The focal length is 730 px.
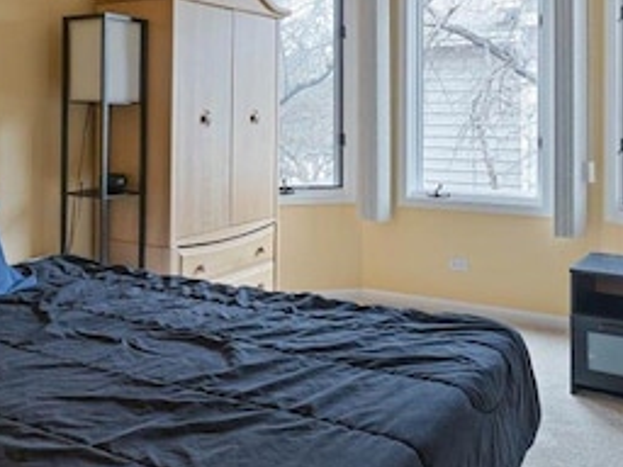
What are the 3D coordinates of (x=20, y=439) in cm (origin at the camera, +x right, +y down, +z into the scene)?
(-58, 40, 148)

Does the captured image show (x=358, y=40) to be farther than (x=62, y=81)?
Yes

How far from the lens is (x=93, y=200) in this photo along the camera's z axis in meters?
3.60

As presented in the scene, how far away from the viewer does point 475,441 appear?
1714 mm

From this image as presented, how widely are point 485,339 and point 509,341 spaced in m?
0.09

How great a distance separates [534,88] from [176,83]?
89.4 inches

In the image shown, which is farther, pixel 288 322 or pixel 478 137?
pixel 478 137

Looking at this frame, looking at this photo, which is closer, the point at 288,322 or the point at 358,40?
the point at 288,322

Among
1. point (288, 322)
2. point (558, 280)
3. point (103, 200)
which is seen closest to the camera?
point (288, 322)

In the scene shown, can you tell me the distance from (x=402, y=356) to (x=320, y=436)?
1.58 feet

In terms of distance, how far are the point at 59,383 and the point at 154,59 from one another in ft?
6.49

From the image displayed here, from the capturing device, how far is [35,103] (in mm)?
3334

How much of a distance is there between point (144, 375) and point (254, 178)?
224 centimetres

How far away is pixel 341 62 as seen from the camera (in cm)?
482

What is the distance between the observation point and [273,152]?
412 centimetres

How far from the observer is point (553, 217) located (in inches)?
172

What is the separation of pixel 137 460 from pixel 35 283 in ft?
5.19

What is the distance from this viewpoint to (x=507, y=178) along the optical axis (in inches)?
181

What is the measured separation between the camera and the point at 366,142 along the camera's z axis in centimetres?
471

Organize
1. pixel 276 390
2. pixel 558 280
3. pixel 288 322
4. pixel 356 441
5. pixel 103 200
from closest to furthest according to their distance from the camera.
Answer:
pixel 356 441 < pixel 276 390 < pixel 288 322 < pixel 103 200 < pixel 558 280

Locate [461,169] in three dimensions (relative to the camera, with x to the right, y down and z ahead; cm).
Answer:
(95, -43, 472)

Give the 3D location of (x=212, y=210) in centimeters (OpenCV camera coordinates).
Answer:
(-50, -13, 366)

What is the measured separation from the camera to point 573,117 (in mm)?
4147
